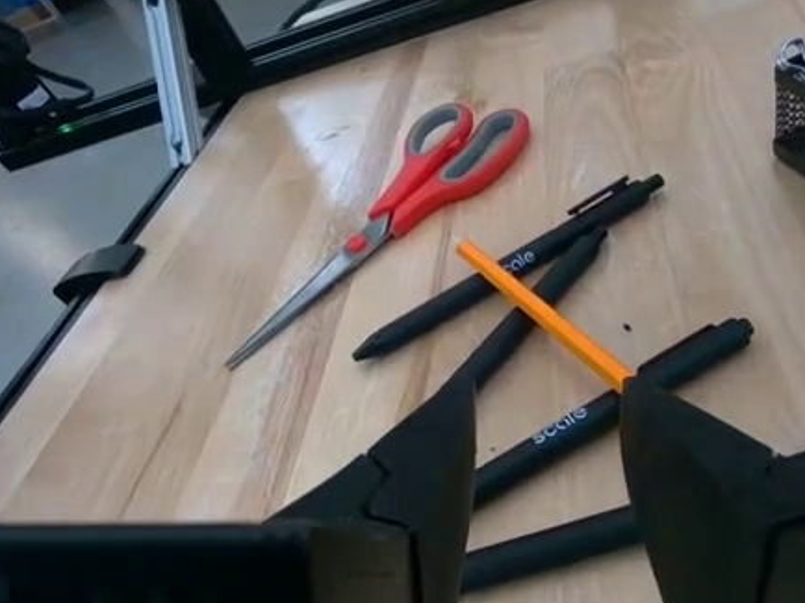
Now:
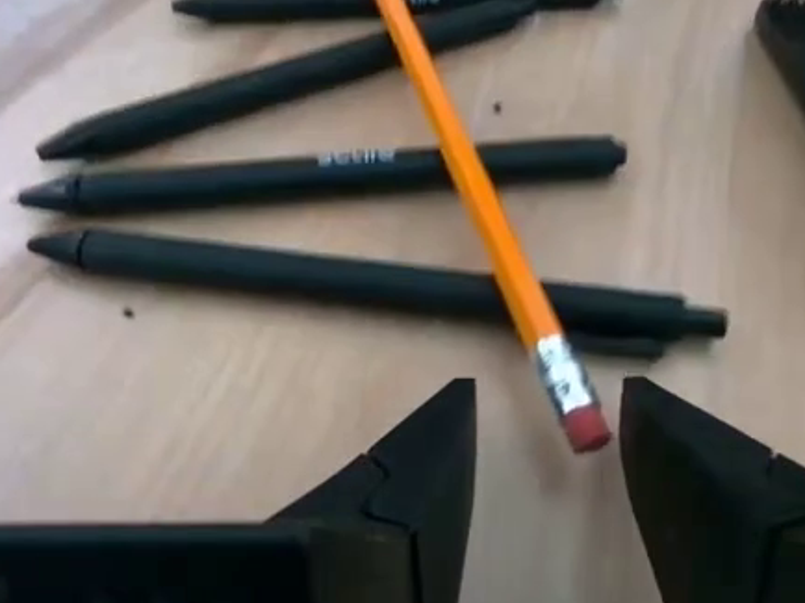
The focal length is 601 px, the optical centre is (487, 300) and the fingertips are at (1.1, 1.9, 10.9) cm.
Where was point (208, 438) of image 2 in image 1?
out of view
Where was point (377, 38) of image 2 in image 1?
[512, 314]
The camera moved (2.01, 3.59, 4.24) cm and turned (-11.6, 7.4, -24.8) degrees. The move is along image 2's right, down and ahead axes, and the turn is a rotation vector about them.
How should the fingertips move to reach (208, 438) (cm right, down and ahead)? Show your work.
Match in image 1: out of view, so can't triangulate
Estimated depth ≈ 10.7 cm
Right of the camera = (x - centre x) * depth / focal length = (208 - 487) * 10.7 / 601 = -5.0 cm
Down from the camera = (y - centre y) * depth / focal length = (438 - 300) * 10.7 / 601 = 2.5 cm
Offset = (right, down, depth) - fingertips = (-5.0, 2.5, 10.7) - (1.1, 1.9, 10.9) = (-6.1, 0.6, -0.2) cm
Between the fingers? no
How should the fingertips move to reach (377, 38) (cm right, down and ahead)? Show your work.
Match in image 1: (512, 314)
Lens distortion: small
With the camera's turn undone = (512, 314) rotated by (11.6, -7.4, 24.8) degrees = (454, 187)
Parallax in y = 187 - 38 = 149 px
Pixels from centre = 187 - 300 = -113 px
Depth = (focal length * move down - pixels from centre * move ahead) / parallax = (601 * 3.59 - (-113) * 4.24) / 149 = (2157.59 - (-479.12)) / 149 = 2636.71 / 149 = 17.7 cm
Right of the camera = (x - centre x) * depth / focal length = (377 - 487) * 17.7 / 601 = -3.2 cm
Down from the camera = (y - centre y) * depth / focal length = (38 - 300) * 17.7 / 601 = -7.7 cm
Offset = (right, down, depth) - fingertips = (-3.2, -7.7, 17.7) - (1.1, 1.9, 10.9) = (-4.3, -9.6, 6.8) cm
Between the fingers? no
